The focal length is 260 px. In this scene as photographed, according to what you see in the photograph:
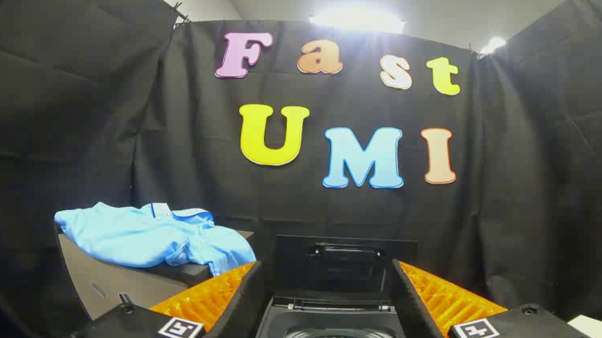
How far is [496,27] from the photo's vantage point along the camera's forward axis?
1952 mm

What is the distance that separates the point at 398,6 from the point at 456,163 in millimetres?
2314

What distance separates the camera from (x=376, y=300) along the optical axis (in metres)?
0.604

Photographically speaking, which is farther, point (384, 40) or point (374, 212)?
point (384, 40)

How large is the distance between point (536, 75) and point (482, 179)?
65.6cm

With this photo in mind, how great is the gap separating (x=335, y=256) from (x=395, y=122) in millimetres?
829

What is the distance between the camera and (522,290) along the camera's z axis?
661 mm

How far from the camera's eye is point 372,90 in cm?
119.5

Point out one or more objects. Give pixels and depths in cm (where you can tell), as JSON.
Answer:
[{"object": "clothes", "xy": [156, 239], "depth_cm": 37.0}, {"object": "counter", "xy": [137, 284]}]

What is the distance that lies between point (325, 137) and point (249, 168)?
0.377 meters

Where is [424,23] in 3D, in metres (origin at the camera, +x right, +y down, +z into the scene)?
(1.378, -1.964, 2.356)

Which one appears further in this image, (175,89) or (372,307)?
(175,89)

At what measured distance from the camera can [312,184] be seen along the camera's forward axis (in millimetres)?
1141

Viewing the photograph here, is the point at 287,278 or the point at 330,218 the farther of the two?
the point at 330,218

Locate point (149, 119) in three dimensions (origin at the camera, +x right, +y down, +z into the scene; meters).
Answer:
(-0.720, -0.256, 1.061)

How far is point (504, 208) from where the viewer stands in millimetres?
880

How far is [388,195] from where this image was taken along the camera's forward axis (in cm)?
109.5

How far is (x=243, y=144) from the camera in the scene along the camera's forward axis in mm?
1181
